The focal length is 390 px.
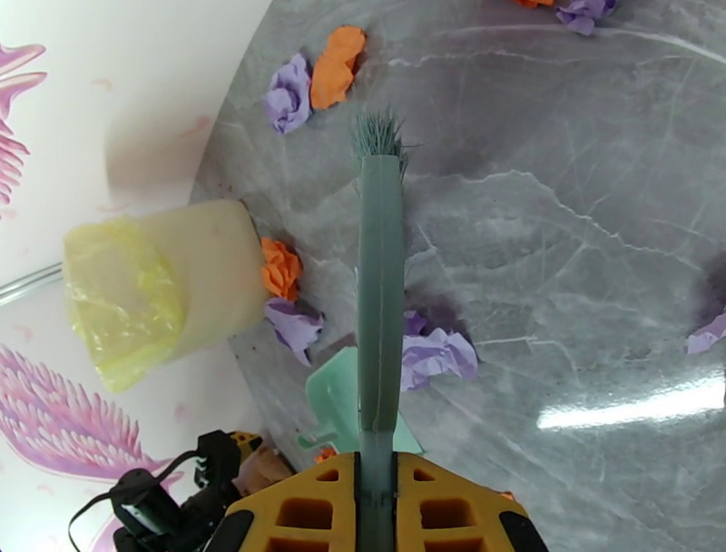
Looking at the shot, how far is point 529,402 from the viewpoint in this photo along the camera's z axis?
245 millimetres

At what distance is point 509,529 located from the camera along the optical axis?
5.5cm

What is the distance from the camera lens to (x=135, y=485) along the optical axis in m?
0.294

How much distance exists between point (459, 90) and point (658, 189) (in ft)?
0.446

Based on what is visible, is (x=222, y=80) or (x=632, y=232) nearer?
(x=632, y=232)

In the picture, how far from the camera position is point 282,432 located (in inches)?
27.83

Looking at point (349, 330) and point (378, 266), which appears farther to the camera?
point (349, 330)

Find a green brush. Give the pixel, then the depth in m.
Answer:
(379,272), 0.077 m

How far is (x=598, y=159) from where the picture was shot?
0.167m

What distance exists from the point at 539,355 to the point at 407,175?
0.516 feet

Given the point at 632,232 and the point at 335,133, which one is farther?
the point at 335,133

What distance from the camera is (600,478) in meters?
0.207

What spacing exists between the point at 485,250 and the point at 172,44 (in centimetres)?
39.8

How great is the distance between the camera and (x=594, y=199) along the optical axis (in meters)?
0.176

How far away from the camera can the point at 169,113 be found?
1.465ft

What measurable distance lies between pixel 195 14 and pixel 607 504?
59.3cm

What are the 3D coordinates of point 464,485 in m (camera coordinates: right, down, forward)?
(0.020, 0.045, 0.072)

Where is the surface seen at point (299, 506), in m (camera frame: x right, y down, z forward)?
(-0.016, 0.049, 0.070)
